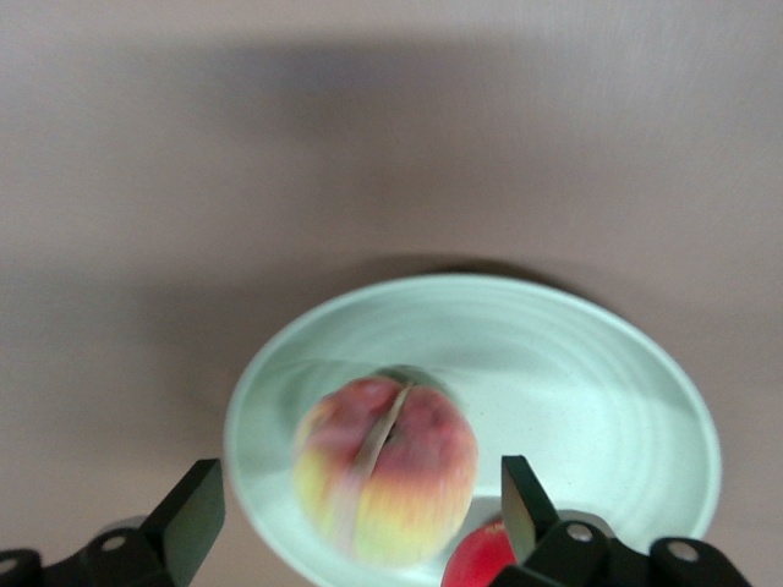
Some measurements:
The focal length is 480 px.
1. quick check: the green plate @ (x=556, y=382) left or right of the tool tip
Confirmed: right.
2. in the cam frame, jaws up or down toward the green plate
The answer is up.
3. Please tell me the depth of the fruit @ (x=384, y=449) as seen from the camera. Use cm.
Looks like 18.2 cm.
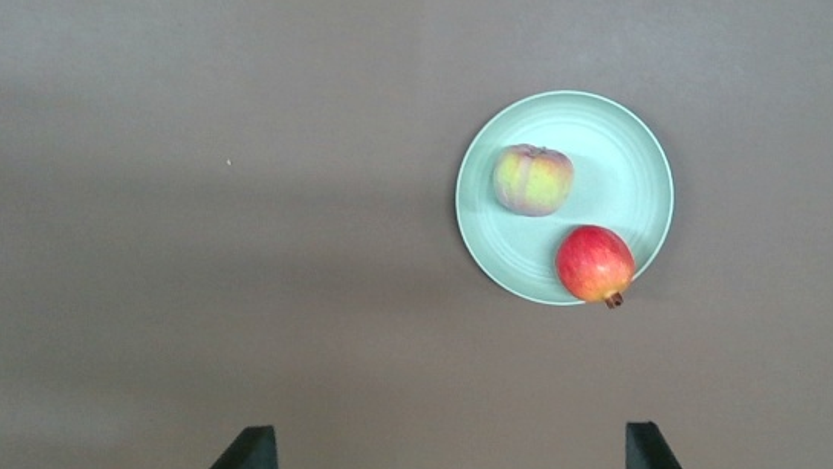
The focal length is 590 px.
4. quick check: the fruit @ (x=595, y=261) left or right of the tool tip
Confirmed: right.
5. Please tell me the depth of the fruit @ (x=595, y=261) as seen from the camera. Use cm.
Looks like 57.5 cm.
